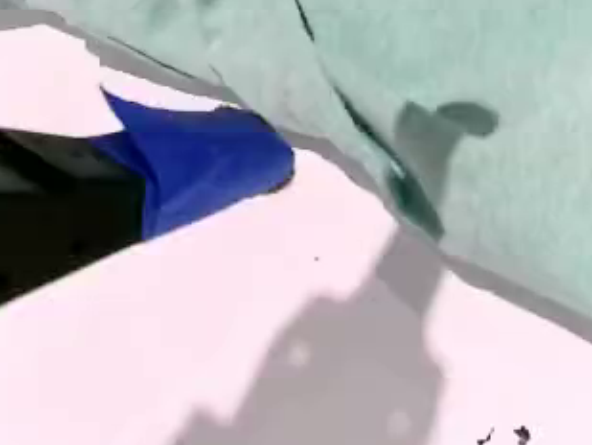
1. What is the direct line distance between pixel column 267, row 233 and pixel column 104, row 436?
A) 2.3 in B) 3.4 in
A
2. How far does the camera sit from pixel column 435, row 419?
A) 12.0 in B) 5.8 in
B
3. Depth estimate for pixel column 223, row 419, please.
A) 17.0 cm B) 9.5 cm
A
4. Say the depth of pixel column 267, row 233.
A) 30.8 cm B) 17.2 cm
B
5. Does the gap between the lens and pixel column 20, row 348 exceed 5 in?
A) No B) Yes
B
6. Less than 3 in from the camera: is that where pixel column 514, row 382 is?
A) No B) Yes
A
